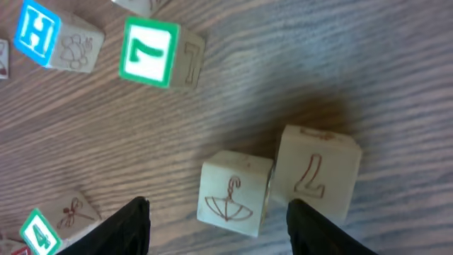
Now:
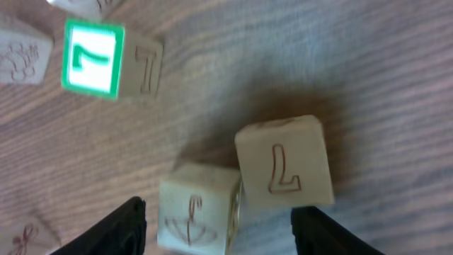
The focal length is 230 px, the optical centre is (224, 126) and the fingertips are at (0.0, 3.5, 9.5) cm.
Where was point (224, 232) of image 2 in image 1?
[259, 211]
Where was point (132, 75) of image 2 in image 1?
[180, 68]
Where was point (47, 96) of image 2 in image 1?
[96, 84]
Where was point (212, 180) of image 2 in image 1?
[248, 166]
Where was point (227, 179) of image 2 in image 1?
[262, 165]
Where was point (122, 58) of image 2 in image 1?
[175, 53]
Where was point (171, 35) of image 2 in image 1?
[214, 32]
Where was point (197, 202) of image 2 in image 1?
[236, 183]
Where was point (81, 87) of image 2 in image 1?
[137, 77]
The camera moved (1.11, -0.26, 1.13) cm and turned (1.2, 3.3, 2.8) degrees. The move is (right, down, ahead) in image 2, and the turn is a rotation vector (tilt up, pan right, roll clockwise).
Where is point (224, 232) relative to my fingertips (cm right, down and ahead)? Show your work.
In image 1: (259, 211)
Lens distortion: small
Corrected for the turn = (259, 211) rotated by (-1.2, -3.3, -2.8) degrees = (250, 214)
Disparity in x = 250 - 224 = 26 px
Pixels from centre = 250 - 224 = 26 px
Depth = (focal length · move right - pixels from centre · move ahead) / disparity = (230 · 1.11 - 26 · 1.13) / 26 = (255.3 - 29.38) / 26 = 225.92 / 26 = 8.7 cm
Right of the camera = (x - centre x) · depth / focal length = (224 - 224) · 8.7 / 230 = 0.0 cm
Down from the camera = (y - centre y) · depth / focal length = (232 - 126) · 8.7 / 230 = 4.0 cm
From the fingertips = (right, down, depth) - fingertips = (0.0, 4.0, 8.7) - (0.0, 3.5, 9.5) = (0.0, 0.5, -0.8) cm
Is that point where the fingertips would close? yes
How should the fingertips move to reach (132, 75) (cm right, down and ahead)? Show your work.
In image 1: (180, 68)
Lens distortion: small
Corrected for the turn = (180, 68) rotated by (-1.2, -3.3, -2.8) degrees = (164, 75)
Disparity in x = 164 - 132 = 32 px
Pixels from centre = 164 - 224 = -60 px
Depth = (focal length · move right - pixels from centre · move ahead) / disparity = (230 · 1.11 - (-60) · 1.13) / 32 = (255.3 - (-67.8)) / 32 = 323.1 / 32 = 10.1 cm
Right of the camera = (x - centre x) · depth / focal length = (132 - 224) · 10.1 / 230 = -4.0 cm
Down from the camera = (y - centre y) · depth / focal length = (75 - 126) · 10.1 / 230 = -2.2 cm
From the fingertips = (right, down, depth) - fingertips = (-4.0, -2.2, 10.1) - (0.0, 3.5, 9.5) = (-4.0, -5.7, 0.6) cm
Is that point where the fingertips would close? no
